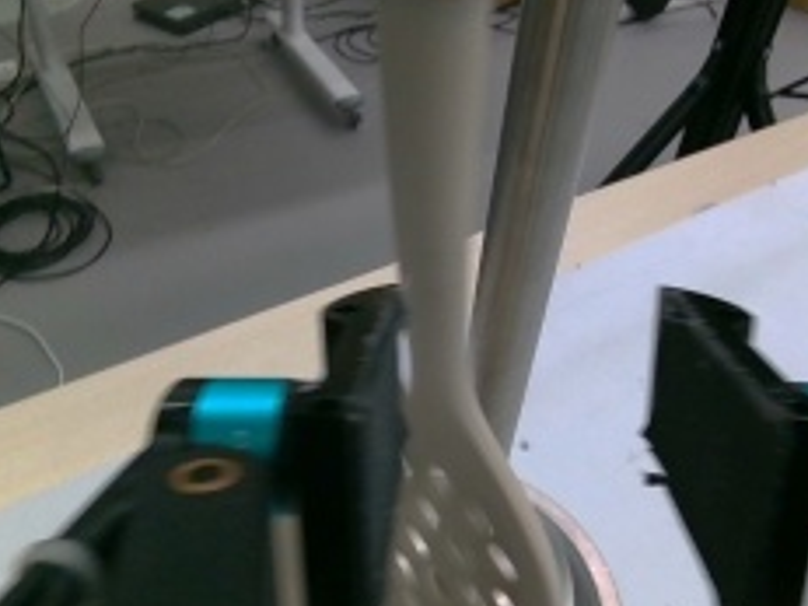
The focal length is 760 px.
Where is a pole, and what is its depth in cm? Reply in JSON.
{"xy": [554, 159], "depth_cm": 15.7}
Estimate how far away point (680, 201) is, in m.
0.570
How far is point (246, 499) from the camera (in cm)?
6.6
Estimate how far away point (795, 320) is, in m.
0.471
